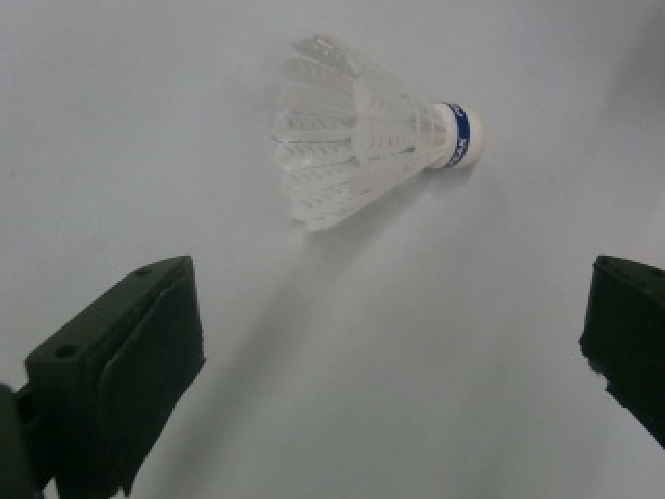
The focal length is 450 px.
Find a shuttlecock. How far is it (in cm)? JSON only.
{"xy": [360, 134], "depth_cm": 13.2}
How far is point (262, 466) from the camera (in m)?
0.147
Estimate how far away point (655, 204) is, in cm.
21.5
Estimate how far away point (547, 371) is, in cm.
18.0
